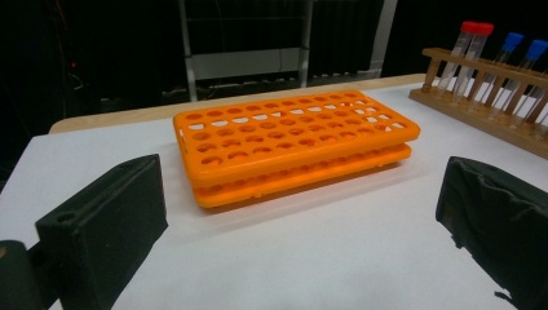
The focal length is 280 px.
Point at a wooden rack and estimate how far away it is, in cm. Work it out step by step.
Pixel: (520, 136)
Opposite edges: (475, 127), (502, 65)
Span in pixels = √((502 − 475)² + (127 − 65)²) = 68 px
Physical span ≈ 8.9 cm
Distance from the camera = focal length × physical span ÷ span in pixels = 280 × 8.9 ÷ 68 = 36.6 cm
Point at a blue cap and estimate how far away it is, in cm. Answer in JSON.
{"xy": [515, 36], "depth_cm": 35.7}
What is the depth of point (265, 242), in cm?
22.5
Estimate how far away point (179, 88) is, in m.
2.142
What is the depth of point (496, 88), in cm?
42.1
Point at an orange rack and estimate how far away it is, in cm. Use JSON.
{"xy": [263, 147], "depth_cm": 25.6}
